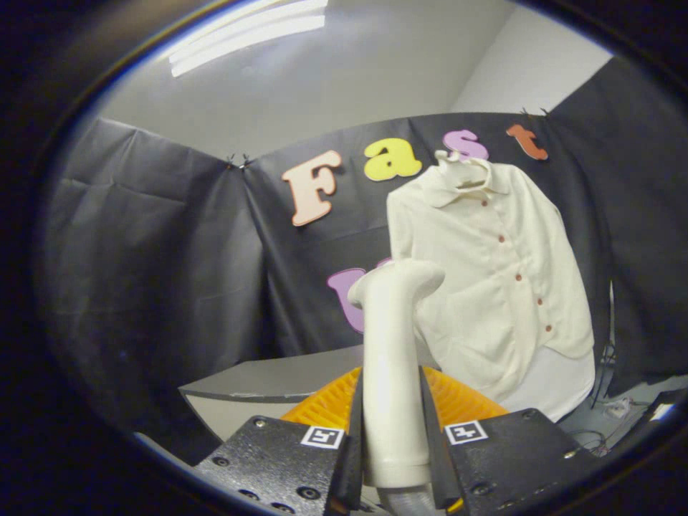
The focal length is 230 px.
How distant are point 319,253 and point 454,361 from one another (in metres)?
0.639

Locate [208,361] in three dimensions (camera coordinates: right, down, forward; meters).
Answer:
(-0.422, 0.330, 0.541)

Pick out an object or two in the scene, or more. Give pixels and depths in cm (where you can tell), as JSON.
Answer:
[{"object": "black cloth wall", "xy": [160, 266]}, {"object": "white hanger", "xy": [443, 155]}, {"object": "garment steamer", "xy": [393, 358], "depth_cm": 11.2}]

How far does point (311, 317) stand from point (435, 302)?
559 millimetres

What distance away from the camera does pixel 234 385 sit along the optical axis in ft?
1.163

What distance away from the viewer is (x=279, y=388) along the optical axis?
32.4cm

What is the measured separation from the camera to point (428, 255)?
441mm

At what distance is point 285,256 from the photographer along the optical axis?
0.900m

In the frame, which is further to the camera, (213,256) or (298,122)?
(298,122)

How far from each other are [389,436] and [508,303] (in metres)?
0.430

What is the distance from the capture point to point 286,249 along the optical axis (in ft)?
2.971

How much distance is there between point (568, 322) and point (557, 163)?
99.5cm

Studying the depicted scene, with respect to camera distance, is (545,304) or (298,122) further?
(298,122)

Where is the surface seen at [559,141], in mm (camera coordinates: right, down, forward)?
(1098, -777, 700)

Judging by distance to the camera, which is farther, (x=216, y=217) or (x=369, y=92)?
(x=369, y=92)

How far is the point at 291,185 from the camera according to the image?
37.32 inches

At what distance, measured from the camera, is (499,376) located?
32.8cm

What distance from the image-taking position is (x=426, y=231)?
45.8 centimetres
